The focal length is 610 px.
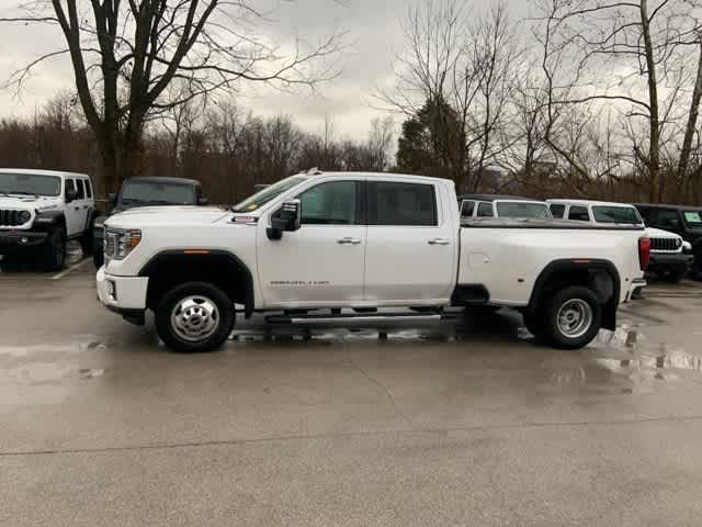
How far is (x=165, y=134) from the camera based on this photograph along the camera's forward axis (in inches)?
1743

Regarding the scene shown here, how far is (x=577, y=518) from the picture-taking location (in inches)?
131

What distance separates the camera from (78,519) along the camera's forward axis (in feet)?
10.4

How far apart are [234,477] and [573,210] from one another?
12941 millimetres

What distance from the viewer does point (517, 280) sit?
6945 mm

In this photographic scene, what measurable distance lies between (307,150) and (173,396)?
42.2 metres

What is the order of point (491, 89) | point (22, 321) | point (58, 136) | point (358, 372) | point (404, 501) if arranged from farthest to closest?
point (58, 136)
point (491, 89)
point (22, 321)
point (358, 372)
point (404, 501)

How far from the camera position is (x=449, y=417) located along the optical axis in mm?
4832

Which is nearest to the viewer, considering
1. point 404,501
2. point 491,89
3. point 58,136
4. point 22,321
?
point 404,501

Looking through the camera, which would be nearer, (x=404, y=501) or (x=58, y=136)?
(x=404, y=501)

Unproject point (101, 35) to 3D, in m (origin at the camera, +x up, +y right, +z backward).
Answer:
(6.82, -7.48, -18.27)

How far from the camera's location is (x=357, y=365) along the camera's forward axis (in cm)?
628

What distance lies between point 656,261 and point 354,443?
11821mm

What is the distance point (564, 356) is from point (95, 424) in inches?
197

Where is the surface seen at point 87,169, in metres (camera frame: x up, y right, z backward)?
(7.09, -19.93, -46.03)

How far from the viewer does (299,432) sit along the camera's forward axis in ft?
14.6

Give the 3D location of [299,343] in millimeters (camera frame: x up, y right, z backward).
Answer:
(-935, -600, -7160)

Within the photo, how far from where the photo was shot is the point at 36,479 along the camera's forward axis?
3.59 m

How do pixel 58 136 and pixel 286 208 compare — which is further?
pixel 58 136

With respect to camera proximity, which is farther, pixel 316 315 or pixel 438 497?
pixel 316 315

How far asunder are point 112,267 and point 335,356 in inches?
97.7

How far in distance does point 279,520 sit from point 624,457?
245 centimetres

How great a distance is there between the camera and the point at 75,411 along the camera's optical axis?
4.70 meters
